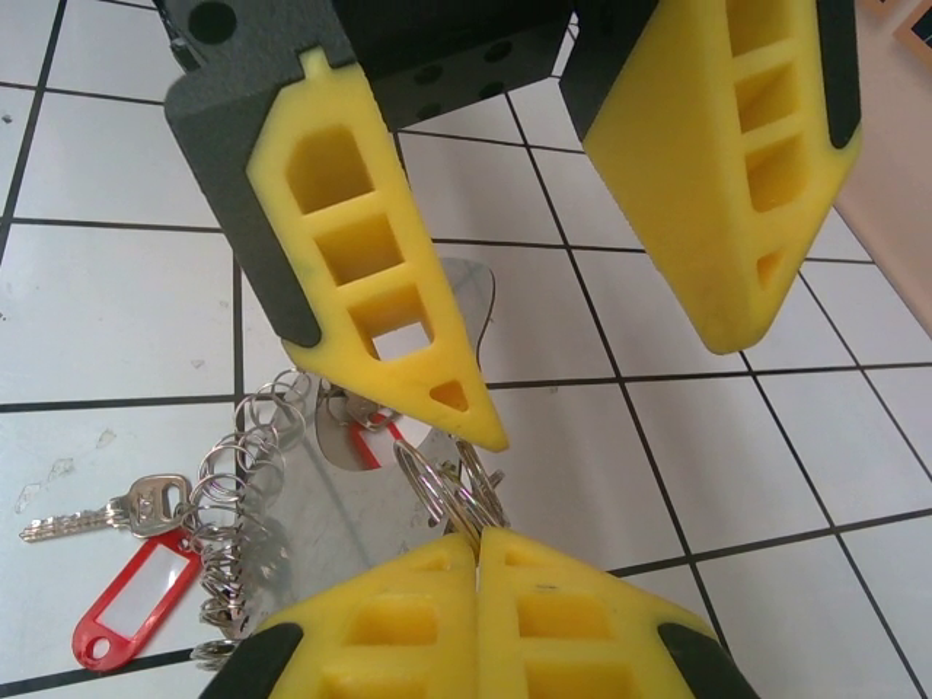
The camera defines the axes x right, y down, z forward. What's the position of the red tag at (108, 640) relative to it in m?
(-0.120, 0.095, 0.190)
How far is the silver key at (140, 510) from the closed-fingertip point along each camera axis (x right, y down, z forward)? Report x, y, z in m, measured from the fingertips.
(-0.124, 0.024, 0.122)
